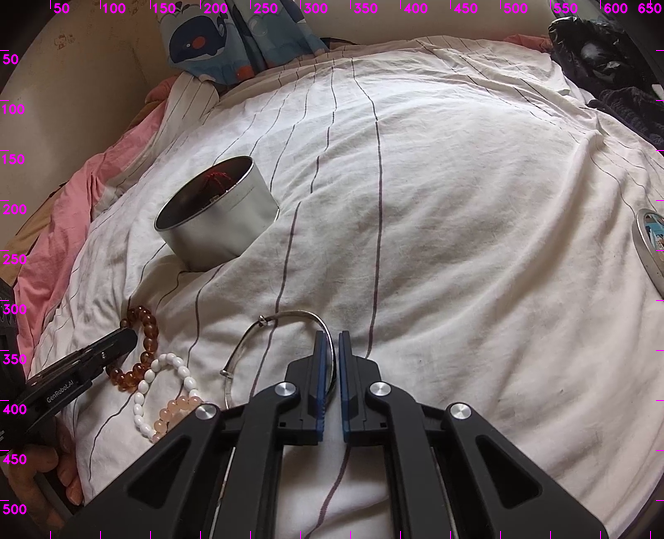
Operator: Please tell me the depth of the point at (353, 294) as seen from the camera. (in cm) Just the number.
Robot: 12.8
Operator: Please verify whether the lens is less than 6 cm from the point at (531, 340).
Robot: No.
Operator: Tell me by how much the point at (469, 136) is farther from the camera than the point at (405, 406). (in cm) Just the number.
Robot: 9.7
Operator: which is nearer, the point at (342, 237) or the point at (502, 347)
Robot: point at (502, 347)
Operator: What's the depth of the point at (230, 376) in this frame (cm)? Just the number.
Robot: 12.0
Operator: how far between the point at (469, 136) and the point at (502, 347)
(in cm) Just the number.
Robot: 17.3
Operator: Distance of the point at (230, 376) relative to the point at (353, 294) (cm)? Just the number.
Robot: 7.8
